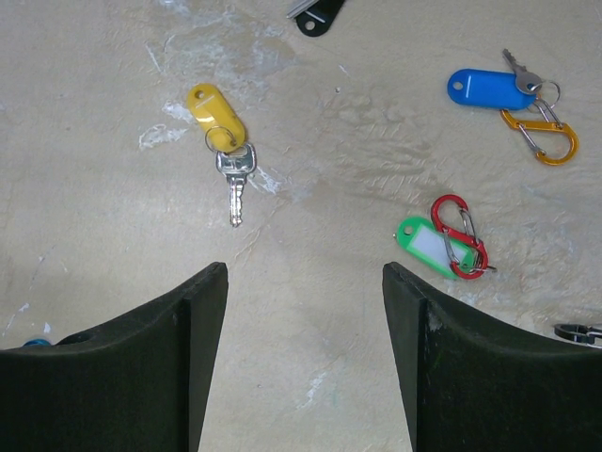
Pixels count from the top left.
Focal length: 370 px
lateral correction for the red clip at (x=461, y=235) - Right 91mm
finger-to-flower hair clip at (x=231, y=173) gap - Not found
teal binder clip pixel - Can't see any teal binder clip
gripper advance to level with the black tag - 162mm
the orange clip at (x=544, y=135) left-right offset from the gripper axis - Right 140mm
